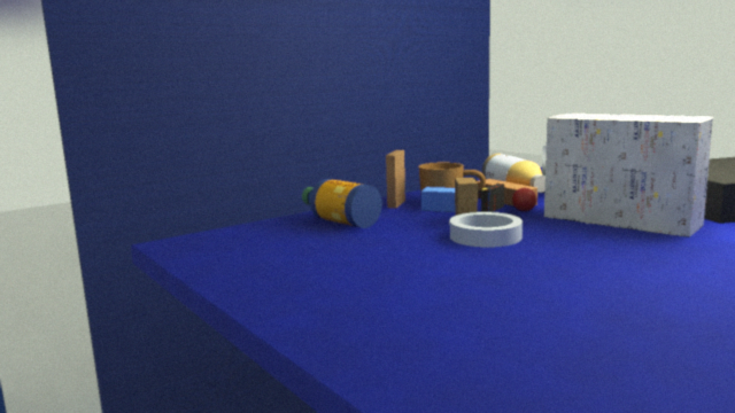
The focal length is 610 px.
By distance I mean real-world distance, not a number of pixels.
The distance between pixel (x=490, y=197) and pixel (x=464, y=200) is 90 millimeters.
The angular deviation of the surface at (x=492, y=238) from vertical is 0 degrees.
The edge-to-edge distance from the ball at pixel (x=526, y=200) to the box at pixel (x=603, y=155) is 23 millimeters.
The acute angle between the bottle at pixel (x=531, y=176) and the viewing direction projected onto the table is 15 degrees.
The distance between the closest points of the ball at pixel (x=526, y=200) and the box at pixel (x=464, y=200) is 74 millimeters.
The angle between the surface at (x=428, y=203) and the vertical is 0 degrees.
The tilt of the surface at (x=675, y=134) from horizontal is 90 degrees.
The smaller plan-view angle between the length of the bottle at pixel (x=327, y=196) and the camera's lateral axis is 45 degrees.
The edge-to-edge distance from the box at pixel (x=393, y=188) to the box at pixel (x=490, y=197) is 148 millimeters.
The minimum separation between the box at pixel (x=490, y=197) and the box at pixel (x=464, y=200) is 31 millimeters.
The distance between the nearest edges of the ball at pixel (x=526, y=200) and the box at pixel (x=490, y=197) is 22 millimeters.
